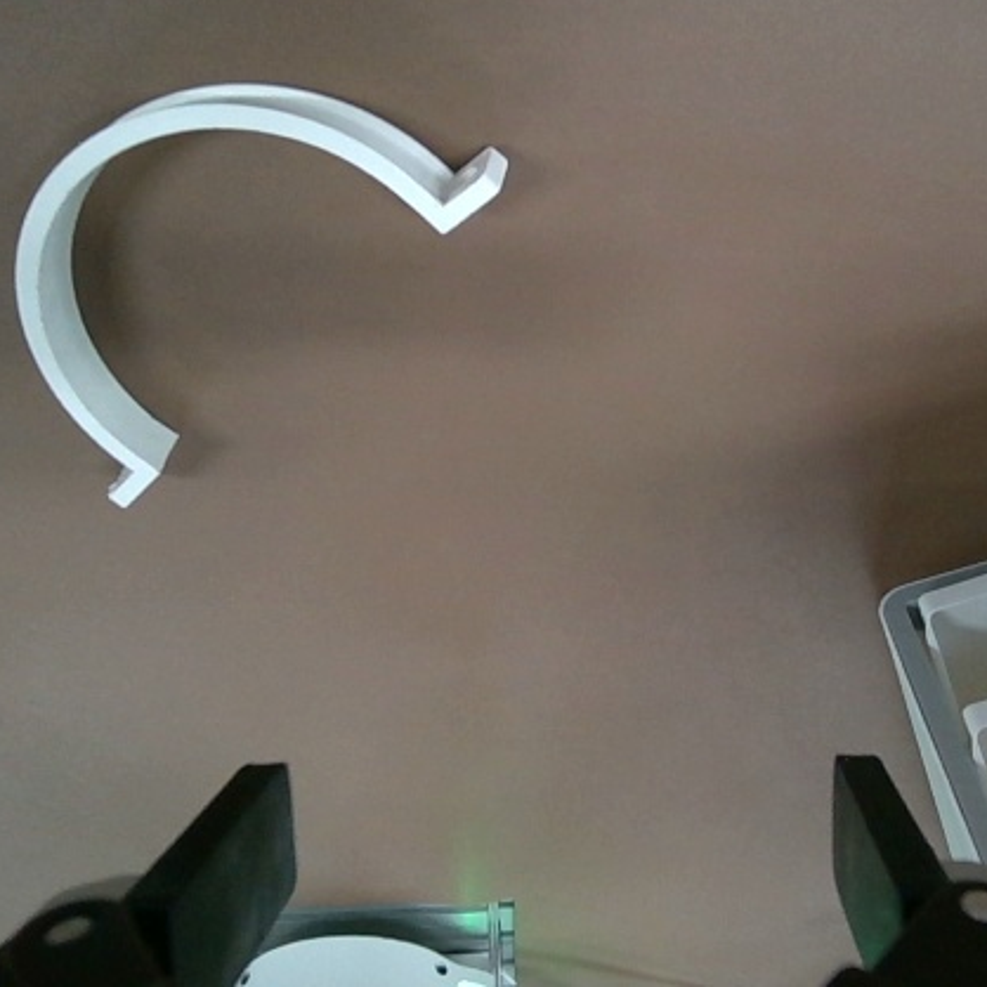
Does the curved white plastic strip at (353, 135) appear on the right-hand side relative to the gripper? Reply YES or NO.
NO

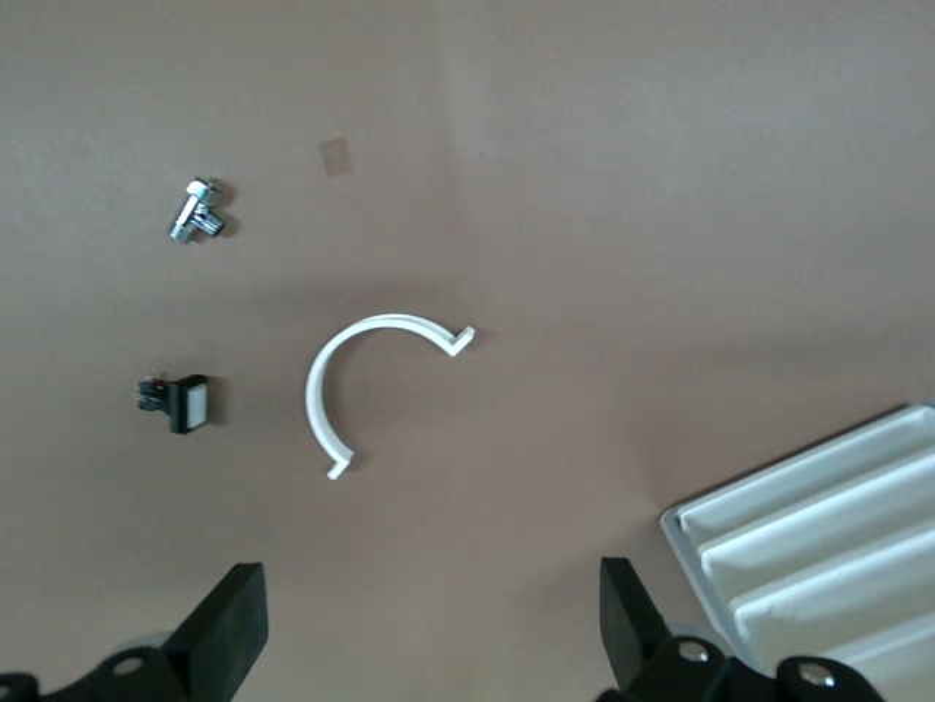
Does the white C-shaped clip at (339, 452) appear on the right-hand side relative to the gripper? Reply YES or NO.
NO

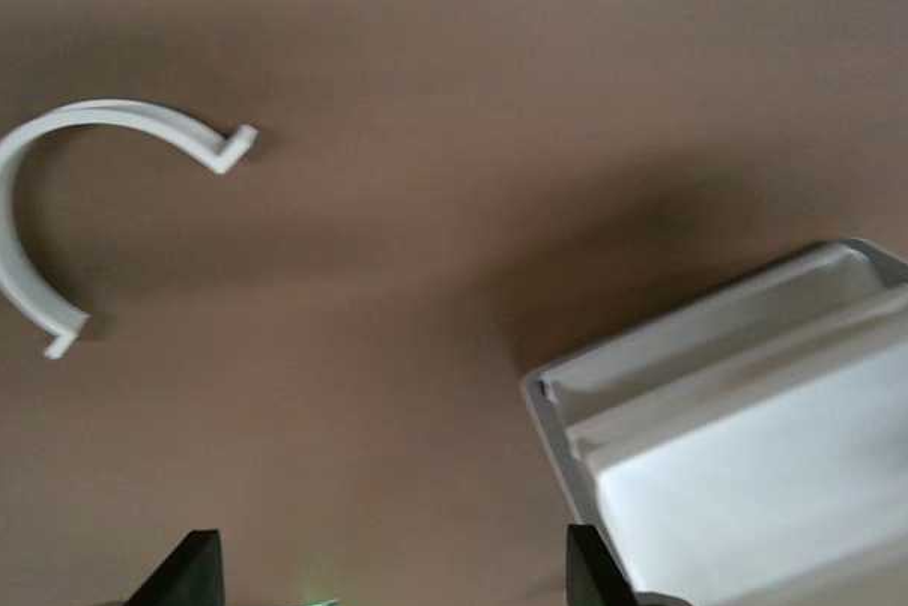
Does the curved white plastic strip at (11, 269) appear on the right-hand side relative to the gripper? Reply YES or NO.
NO

